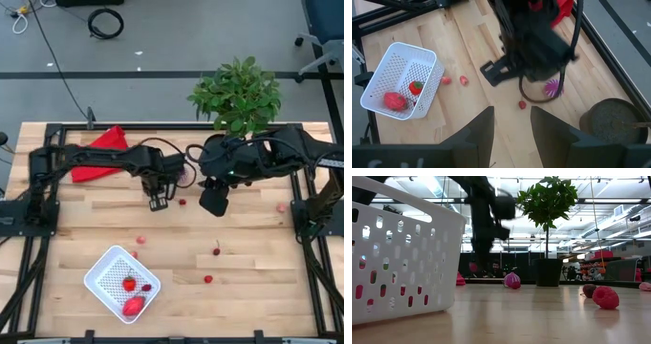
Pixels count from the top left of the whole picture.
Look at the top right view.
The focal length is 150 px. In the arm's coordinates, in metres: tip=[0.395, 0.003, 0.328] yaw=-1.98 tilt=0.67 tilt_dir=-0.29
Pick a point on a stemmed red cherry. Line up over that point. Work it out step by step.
Stemmed red cherry: pixel (522, 105)
Spot straight below the gripper: (514, 127)
Gap right in the picture ≈ 0.025 m
Gap up in the picture ≈ 0.061 m
Picture right, in the arm's axes = (cos(yaw), sin(yaw)) = (cos(-1.98), sin(-1.98)) = (-0.398, -0.917)
Picture up, in the arm's axes = (-sin(yaw), cos(yaw)) = (0.917, -0.398)
Move = gap right × picture right + gap up × picture up = 0.025 × (-0.398, -0.917) + 0.061 × (0.917, -0.398) = (0.046, -0.047) m
Goal = tip + move = (0.395, 0.003) + (0.046, -0.047) = (0.441, -0.044) m
Length of the move = √(0.046² + (-0.047)²) = 0.066 m
Lined up before the move (within 0.02 m)? 0.066 ≥ 0.02, so no
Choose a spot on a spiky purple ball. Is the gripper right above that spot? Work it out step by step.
Spiky purple ball: pixel (552, 86)
Spot straight below the gripper: (514, 127)
Gap right in the picture ≈ 0.109 m
Gap up in the picture ≈ 0.107 m
Picture right, in the arm's axes = (cos(yaw), sin(yaw)) = (cos(-1.98), sin(-1.98)) = (-0.398, -0.917)
Picture up, in the arm's axes = (-sin(yaw), cos(yaw)) = (0.917, -0.398)
Move = gap right × picture right + gap up × picture up = 0.109 × (-0.398, -0.917) + 0.107 × (0.917, -0.398) = (0.055, -0.143) m
Goal = tip + move = (0.395, 0.003) + (0.055, -0.143) = (0.450, -0.140) m
Length of the move = √(0.055² + (-0.143)²) = 0.153 m
Lined up (within 0.02 m)? 0.153 ≥ 0.02, so no
